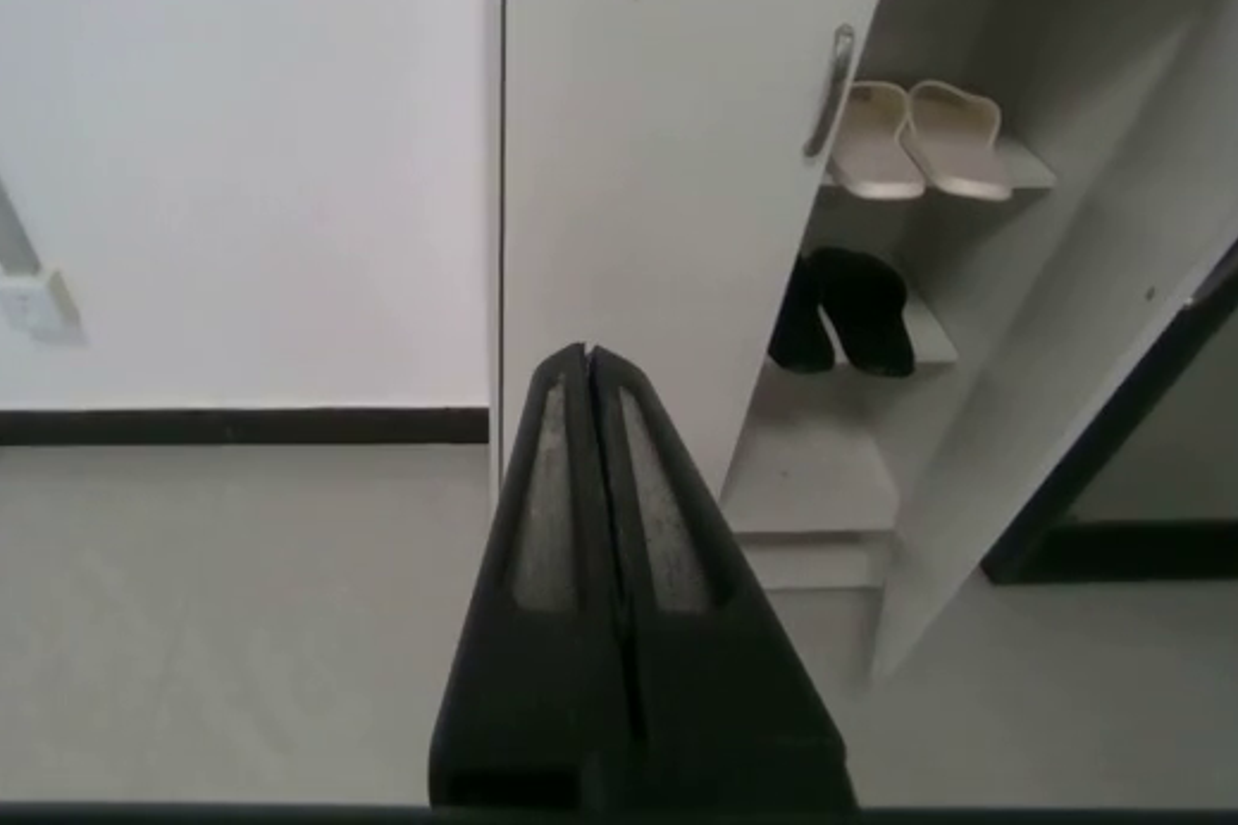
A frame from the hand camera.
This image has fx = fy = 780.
Q1. What is the position of the black slipper expressed in the camera frame? Axes: x right, y down, z forward. Answer in centimetres.
A1. (42.9, -14.2, 97.7)

Q2. Assuming the axes x right, y down, z forward, what is the location of the metal handle in centimetres relative to the camera?
A2. (23.7, -27.4, 57.3)

